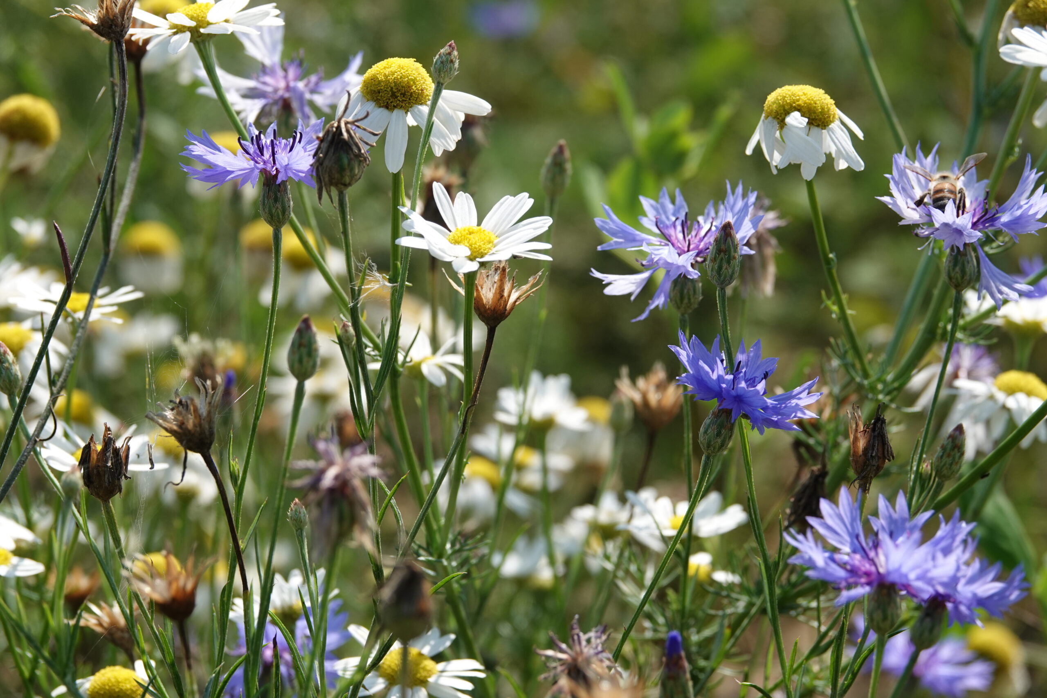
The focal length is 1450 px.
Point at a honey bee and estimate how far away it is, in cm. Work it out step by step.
Position in the image: (947, 185)
Endpoints: (913, 202), (985, 154)
Apparent size = √((985 − 913)² + (202 − 154)²) = 87 px
Real size ≈ 1.5 cm
Distance = focal length × real size ÷ apparent size = 1450 × 1.5 ÷ 87 = 25.0 cm
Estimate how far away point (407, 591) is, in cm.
20.3
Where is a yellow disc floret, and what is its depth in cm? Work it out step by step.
Position in the image: (397, 84)
Endpoints: (360, 83), (432, 85)
Apparent size = √((432 − 360)² + (85 − 83)²) = 72 px
Real size ≈ 1.2 cm
Distance = focal length × real size ÷ apparent size = 1450 × 1.2 ÷ 72 = 24.2 cm
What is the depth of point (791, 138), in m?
0.254
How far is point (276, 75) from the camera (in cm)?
29.9
